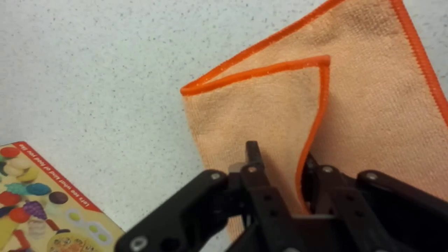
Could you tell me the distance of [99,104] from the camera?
0.782 ft

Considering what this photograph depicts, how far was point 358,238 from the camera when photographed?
7.5 cm

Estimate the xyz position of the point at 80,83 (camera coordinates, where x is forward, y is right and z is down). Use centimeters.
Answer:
(24.1, -13.6, -4.1)

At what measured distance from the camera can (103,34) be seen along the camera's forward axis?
8.75 inches

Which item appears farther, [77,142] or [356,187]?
[77,142]

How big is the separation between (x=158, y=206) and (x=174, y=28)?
0.481ft

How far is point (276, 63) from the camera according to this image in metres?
0.176

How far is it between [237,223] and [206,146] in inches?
2.57

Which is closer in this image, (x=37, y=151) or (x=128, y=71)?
(x=128, y=71)

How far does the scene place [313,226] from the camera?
0.091m

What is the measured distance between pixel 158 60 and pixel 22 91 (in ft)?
0.557

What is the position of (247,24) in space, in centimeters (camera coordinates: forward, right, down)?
(18.0, 1.6, -7.1)

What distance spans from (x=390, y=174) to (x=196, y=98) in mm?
142

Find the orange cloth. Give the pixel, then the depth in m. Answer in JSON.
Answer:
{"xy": [349, 115], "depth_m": 0.167}

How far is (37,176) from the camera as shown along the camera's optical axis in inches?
10.00

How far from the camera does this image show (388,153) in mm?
162

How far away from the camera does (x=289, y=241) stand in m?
0.073
